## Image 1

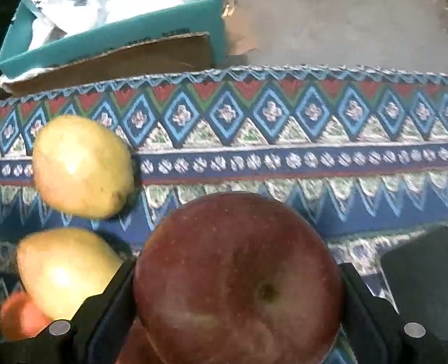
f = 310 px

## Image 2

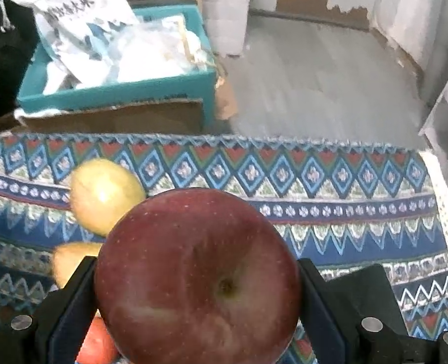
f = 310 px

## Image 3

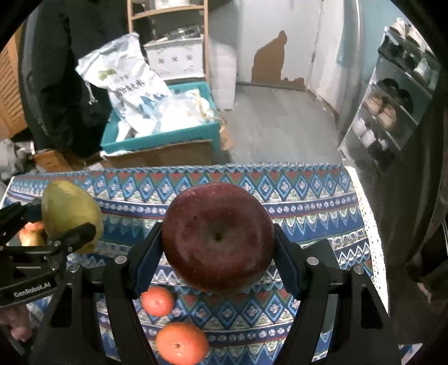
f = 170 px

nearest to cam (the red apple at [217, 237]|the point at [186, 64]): The red apple at [217, 237]
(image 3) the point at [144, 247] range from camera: 3.3 inches
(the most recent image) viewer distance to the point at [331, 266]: 8.5 inches
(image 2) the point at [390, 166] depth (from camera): 13.6 inches
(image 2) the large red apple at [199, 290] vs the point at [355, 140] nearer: The large red apple at [199, 290]
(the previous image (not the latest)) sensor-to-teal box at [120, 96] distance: 18.3 inches
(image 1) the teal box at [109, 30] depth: 14.1 inches
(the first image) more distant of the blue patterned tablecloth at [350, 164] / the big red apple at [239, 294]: The blue patterned tablecloth
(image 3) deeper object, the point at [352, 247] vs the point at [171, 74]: The point at [171, 74]
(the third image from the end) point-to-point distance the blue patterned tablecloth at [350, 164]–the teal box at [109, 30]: 13.5 inches
